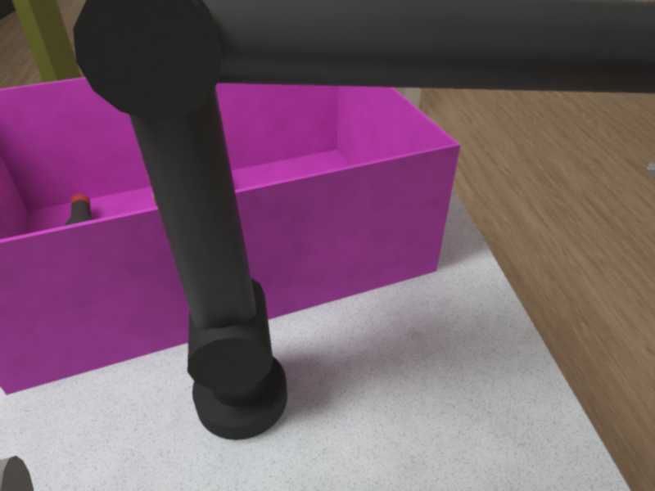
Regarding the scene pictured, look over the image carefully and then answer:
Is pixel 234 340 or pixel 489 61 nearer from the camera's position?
pixel 489 61

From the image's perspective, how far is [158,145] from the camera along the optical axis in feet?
1.165

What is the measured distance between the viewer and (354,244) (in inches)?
26.85

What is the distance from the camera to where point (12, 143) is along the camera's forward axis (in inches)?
32.38

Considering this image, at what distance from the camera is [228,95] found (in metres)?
0.905

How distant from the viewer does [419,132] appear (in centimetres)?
72.2

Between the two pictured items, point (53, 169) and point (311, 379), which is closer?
point (311, 379)

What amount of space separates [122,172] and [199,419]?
0.519 metres

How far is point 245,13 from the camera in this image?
311 mm

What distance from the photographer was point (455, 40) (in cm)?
33.1

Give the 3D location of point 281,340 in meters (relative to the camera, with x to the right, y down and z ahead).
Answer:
(-0.062, 0.128, 0.684)

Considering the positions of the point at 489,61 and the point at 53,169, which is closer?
the point at 489,61

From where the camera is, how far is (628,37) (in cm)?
34.6

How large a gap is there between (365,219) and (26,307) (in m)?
0.404

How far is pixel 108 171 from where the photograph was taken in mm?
910

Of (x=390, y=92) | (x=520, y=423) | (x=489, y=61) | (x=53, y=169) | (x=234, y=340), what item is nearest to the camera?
(x=489, y=61)

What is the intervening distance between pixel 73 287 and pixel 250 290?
220 millimetres

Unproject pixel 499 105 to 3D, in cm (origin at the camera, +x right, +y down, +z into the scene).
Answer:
(91.4, -74.4, 271.8)

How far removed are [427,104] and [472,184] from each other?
0.772 metres

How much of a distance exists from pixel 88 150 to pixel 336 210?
0.499m

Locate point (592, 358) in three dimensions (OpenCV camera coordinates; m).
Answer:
(0.764, 0.325, 1.471)

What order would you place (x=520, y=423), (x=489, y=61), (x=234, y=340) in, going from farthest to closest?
1. (x=520, y=423)
2. (x=234, y=340)
3. (x=489, y=61)

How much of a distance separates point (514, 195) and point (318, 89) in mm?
1373
